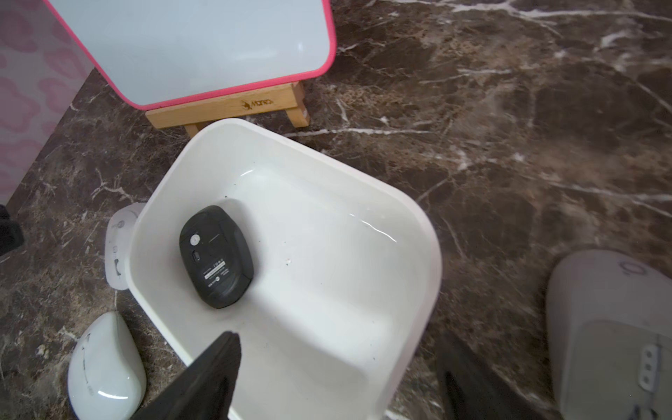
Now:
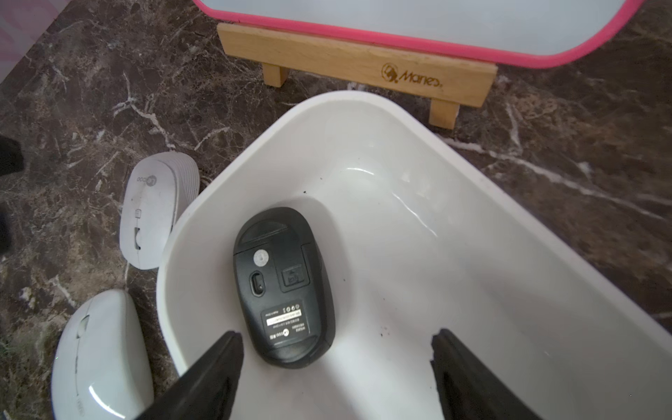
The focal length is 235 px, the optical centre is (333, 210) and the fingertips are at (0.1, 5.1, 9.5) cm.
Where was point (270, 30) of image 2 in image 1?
[176, 105]
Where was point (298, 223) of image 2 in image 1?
[215, 211]
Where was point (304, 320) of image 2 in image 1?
[227, 266]
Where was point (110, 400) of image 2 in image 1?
[116, 389]
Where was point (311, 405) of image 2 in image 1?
[252, 328]
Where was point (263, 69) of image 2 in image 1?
[188, 132]
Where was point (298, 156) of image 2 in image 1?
[206, 171]
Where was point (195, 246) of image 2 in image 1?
[148, 242]
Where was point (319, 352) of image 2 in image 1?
[243, 284]
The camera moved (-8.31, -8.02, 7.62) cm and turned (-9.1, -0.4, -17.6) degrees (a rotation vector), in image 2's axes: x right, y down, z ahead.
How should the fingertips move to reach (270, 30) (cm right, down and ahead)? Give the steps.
In image 1: (176, 105)
Lens distortion: small
Without the rotation = (176, 105) rotated by (9.1, 0.4, 17.6) degrees = (211, 9)
Parallax in x = 211 − 270 = -59 px
Pixels from centre = 211 − 333 = -122 px
Depth = (focal length × move right − pixels from centre × move ahead) ÷ parallax = (235 × (-8.31) − (-122) × 7.62) ÷ (-59) = (-1952.85 − (-929.64)) ÷ (-59) = -1023.21 ÷ (-59) = 17.3 cm
Right of the camera ≈ -4.6 cm
Down from the camera ≈ -12.3 cm
From the fingertips = (right, down, depth) − fingertips = (-4.6, -12.3, 17.3) − (0.1, 5.1, 9.5) = (-4.7, -17.4, 7.8) cm
Would closing now pinch that exact spot? no
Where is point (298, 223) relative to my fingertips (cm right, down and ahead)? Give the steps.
In image 1: (215, 211)
Lens distortion: small
Without the rotation = (215, 211) rotated by (9.1, 0.4, 17.6) degrees = (225, 138)
Parallax in y = 138 − 223 = -85 px
Pixels from centre = 138 − 210 = -72 px
Depth = (focal length × move down − pixels from centre × move ahead) ÷ parallax = (235 × (-8.02) − (-72) × 7.62) ÷ (-85) = (-1884.7 − (-548.64)) ÷ (-85) = -1336.06 ÷ (-85) = 15.7 cm
Right of the camera = (x − centre x) × depth ÷ focal length = (298 − 333) × 15.7 ÷ 235 = -2.3 cm
Down from the camera = (y − centre y) × depth ÷ focal length = (223 − 210) × 15.7 ÷ 235 = 0.9 cm
From the fingertips = (right, down, depth) − fingertips = (-2.3, 0.9, 15.7) − (0.1, 5.1, 9.5) = (-2.4, -4.2, 6.2) cm
Would closing now pinch that exact spot? no
